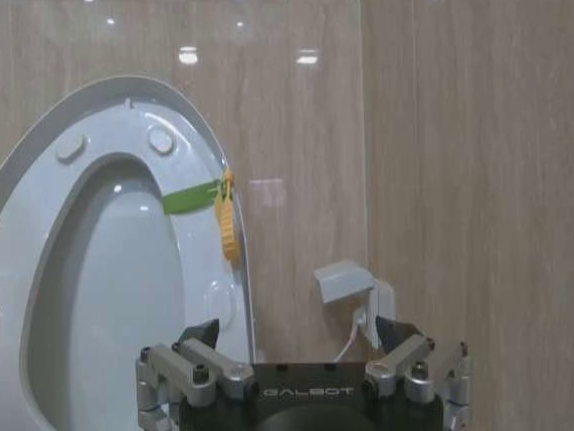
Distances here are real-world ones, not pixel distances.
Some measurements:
Distance, the spot at pixel column 394, row 34 to the spot at pixel column 543, row 265?
Answer: 47.0 cm.
Please compute the straight-line distance between the spot at pixel column 43, row 157 and the spot at pixel column 222, row 116.
Answer: 38.2 cm.
In this picture, how far from the camera is the spot at pixel column 543, row 265?
Answer: 34.1 cm.
Please give distance of the spot at pixel column 170, row 112 from the spot at pixel column 322, row 270.
Answer: 40.6 cm.
Which would the camera see as farther away: the spot at pixel column 47, row 346 or the spot at pixel column 322, row 270?
Answer: The spot at pixel column 322, row 270.
Okay, the spot at pixel column 222, row 116 versus the spot at pixel column 170, row 112: which one's closer to the camera?
Answer: The spot at pixel column 170, row 112.
Could you estimate how far the spot at pixel column 43, row 157 is from the camera?
Answer: 47.6 cm.
Camera distance of the spot at pixel column 394, row 34?
Answer: 68.1 cm.
